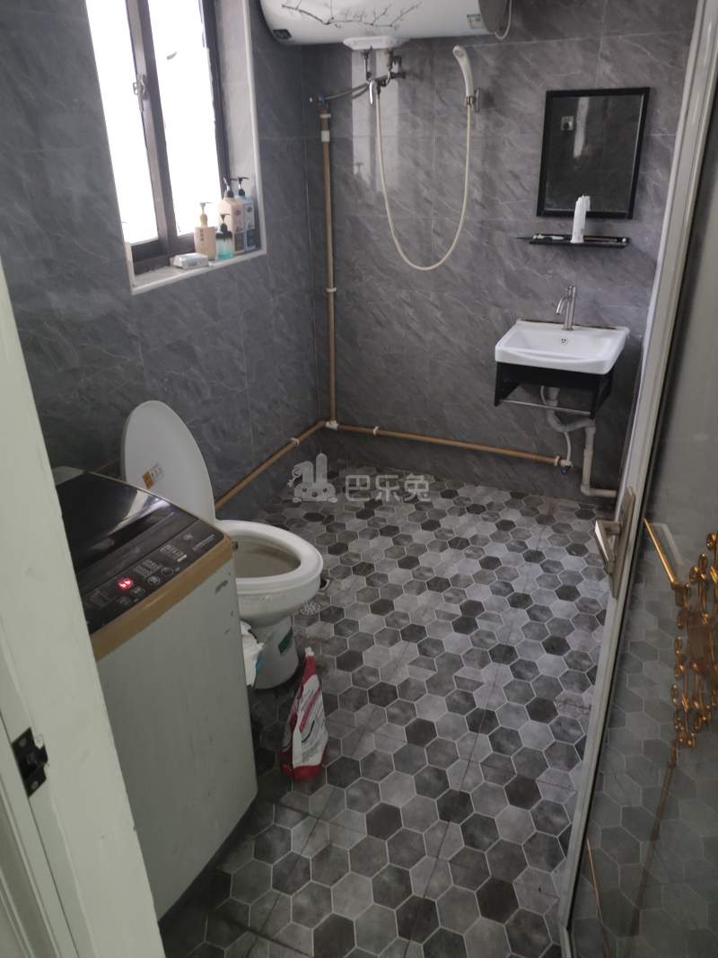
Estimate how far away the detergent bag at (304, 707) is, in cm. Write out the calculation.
Opposite edges: (312, 651), (296, 780)
Real size ≈ 32.7 cm
Size in pixels = √((312 - 296)² + (780 - 651)²) = 130 px
Focal length ≈ 690 px
Depth = focal length · real size / size in pixels = 690 · 32.7 / 130 = 173.6 cm
